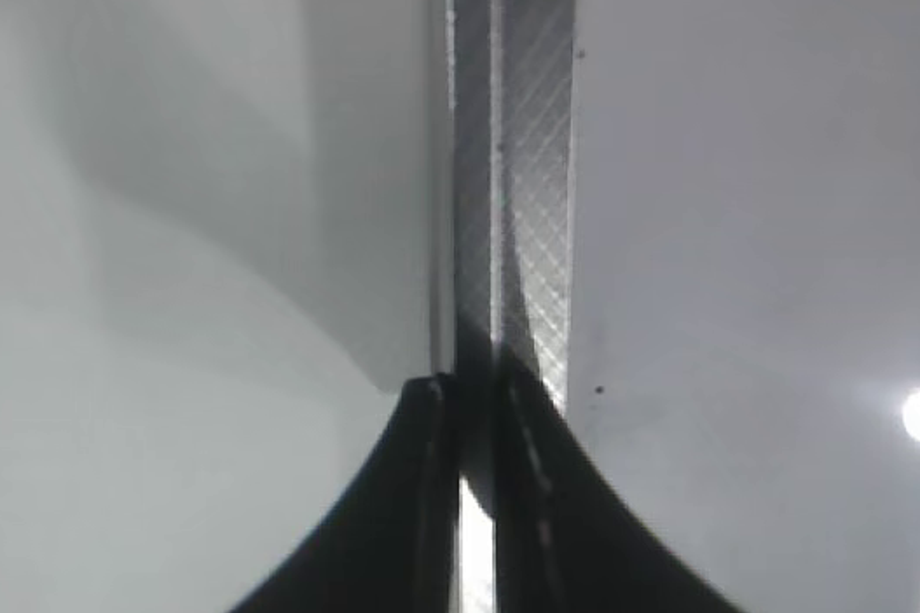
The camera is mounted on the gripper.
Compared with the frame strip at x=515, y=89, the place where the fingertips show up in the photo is lower.
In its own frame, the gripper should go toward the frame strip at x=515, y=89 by 0.5 cm right and 4.9 cm up.
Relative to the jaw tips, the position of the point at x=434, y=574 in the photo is lower.
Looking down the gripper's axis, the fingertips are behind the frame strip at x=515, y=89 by 2.2 cm.
